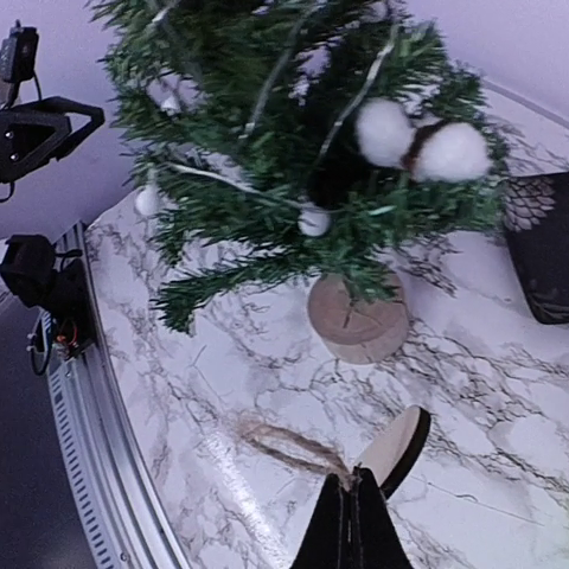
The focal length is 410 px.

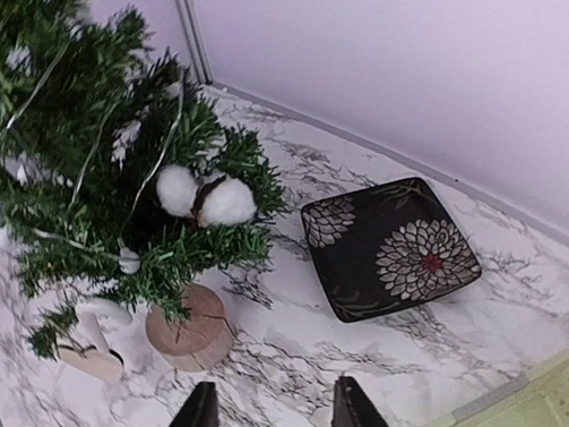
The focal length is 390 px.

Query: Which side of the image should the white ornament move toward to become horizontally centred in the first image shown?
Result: Left.
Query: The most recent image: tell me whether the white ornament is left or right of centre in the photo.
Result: Left.
